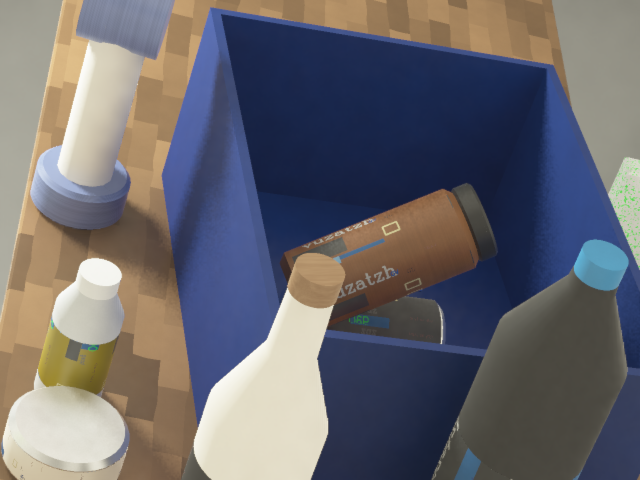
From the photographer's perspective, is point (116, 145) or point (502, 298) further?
point (502, 298)

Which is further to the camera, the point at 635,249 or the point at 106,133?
the point at 635,249

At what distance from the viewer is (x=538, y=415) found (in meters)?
1.294

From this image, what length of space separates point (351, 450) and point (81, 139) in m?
0.367

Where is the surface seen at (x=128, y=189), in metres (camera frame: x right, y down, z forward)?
(-0.155, -0.041, 1.675)

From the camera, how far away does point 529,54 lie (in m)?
2.113

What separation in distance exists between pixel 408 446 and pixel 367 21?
2.398 ft

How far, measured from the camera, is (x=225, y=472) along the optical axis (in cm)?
124.5

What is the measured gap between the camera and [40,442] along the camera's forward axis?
1.407 meters

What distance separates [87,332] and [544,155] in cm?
46.3

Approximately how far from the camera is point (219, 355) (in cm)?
148.4

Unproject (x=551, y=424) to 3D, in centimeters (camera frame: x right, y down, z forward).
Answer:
(14.5, 11.6, 129.6)

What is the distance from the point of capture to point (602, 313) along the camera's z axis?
127.8cm

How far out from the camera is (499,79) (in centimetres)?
173.9

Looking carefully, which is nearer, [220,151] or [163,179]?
[220,151]

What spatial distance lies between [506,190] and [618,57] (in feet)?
6.589

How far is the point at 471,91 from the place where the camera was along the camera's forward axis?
1743 millimetres
